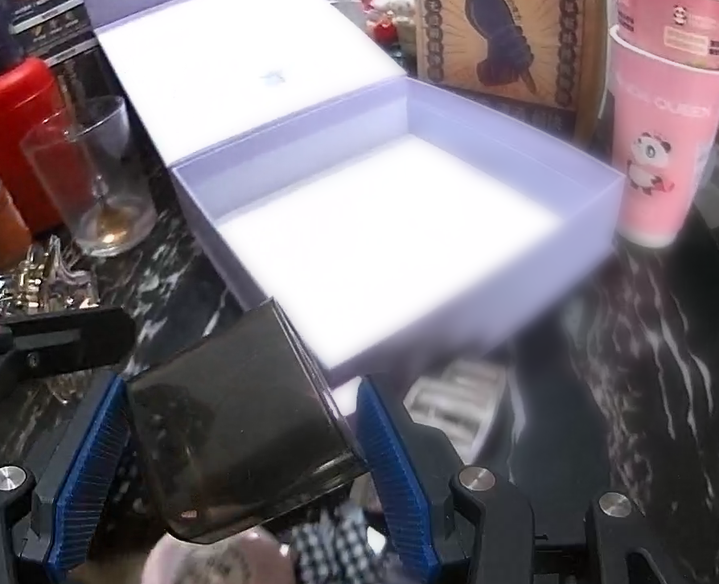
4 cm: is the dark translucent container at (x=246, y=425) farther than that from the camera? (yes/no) Yes.
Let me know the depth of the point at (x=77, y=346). Roughly 12.2 cm.
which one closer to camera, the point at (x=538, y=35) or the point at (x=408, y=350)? The point at (x=408, y=350).
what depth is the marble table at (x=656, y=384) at Roughly 23.7 cm.
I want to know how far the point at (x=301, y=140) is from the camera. Roughly 38.4 cm.
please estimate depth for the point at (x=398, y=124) Roughly 43.2 cm.
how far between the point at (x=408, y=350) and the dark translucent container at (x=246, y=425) Roughly 12.9 cm.
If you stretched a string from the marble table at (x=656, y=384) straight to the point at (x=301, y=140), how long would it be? Roughly 31.2 cm.
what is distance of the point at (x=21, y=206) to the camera Roughly 36.1 cm.
